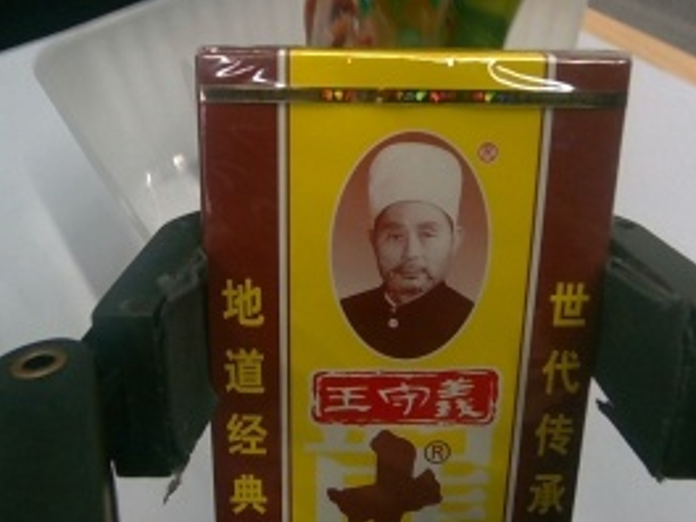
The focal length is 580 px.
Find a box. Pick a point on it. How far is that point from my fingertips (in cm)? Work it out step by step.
Where the fingertips would meet: at (389, 249), depth: about 11.2 cm
Box: at (409, 170), depth: about 7.7 cm
Ahead = object depth - fingertip depth = 7.7 - 11.2 = -3.5 cm
Right of the fingertips: about 0.0 cm
Down from the fingertips: about -1.3 cm
Distance = sqrt(ahead^2 + right^2 + down^2) = sqrt((-3.5)^2 + 0.0^2 + (-1.3)^2) = 3.7 cm
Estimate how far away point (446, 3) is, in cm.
23.4
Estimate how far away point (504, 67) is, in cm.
7.4
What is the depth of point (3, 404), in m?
0.059
